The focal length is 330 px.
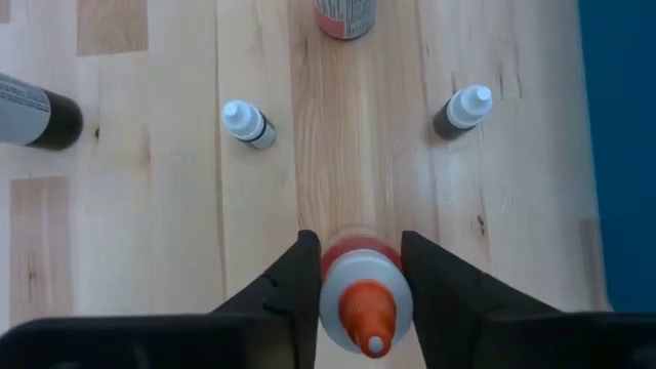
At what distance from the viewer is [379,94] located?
196 mm

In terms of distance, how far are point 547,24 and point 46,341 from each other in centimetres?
25.0

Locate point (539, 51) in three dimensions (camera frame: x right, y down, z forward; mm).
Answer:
(123, -78, 193)

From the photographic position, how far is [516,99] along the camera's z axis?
0.191m

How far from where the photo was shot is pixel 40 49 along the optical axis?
208mm

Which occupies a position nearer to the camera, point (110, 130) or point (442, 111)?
point (442, 111)

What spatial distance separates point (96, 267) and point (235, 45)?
15.6cm

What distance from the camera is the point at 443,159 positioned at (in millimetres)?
191

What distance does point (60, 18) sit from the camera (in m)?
0.209

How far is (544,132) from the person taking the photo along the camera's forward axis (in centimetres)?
18.9

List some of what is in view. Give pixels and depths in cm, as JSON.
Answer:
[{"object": "orange-tipped bottle", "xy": [366, 298], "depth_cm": 8.4}]

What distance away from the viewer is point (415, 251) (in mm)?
90

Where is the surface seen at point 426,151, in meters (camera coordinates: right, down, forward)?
(0.056, -0.020, 0.192)

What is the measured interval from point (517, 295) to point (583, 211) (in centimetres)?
16.0

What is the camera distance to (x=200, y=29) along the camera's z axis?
0.204 metres

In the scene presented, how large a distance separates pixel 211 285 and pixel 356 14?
16.8 centimetres

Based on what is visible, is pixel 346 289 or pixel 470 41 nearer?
pixel 346 289

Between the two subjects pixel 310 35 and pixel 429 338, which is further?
pixel 310 35
